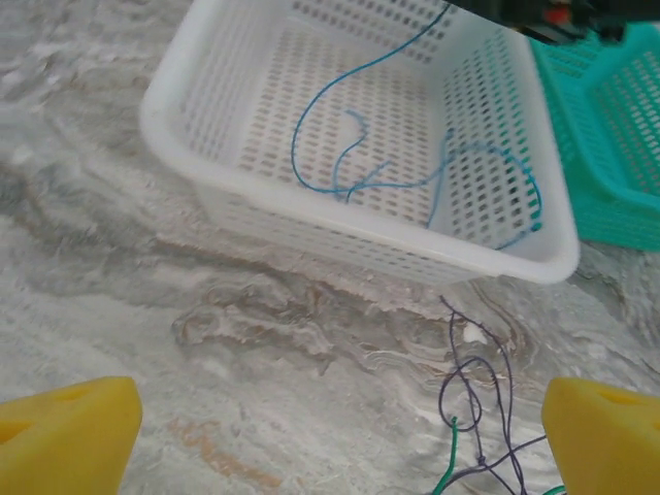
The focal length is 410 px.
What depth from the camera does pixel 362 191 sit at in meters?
0.348

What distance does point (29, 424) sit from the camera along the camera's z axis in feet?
0.227

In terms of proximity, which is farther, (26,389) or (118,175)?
(118,175)

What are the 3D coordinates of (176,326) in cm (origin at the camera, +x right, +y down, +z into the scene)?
(-9.8, 4.9, 25.1)

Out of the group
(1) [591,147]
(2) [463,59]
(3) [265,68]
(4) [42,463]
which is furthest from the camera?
(1) [591,147]

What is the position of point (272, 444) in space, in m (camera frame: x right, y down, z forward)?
(-0.037, 0.116, 0.237)

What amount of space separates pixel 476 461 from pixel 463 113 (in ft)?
1.001

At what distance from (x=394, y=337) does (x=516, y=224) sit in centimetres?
12.0

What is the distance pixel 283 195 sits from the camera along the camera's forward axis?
19.4 cm

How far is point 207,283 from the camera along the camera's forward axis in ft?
0.888

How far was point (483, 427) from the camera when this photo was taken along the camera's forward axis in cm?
28.8

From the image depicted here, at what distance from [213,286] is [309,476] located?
13.2 centimetres

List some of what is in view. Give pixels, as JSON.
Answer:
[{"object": "blue cable", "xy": [293, 145]}]

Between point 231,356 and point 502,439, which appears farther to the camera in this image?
point 502,439

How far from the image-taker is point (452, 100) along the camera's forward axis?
1.385ft

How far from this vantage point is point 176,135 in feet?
0.636

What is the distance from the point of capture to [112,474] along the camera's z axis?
8.5 centimetres

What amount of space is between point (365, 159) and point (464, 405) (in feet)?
0.721
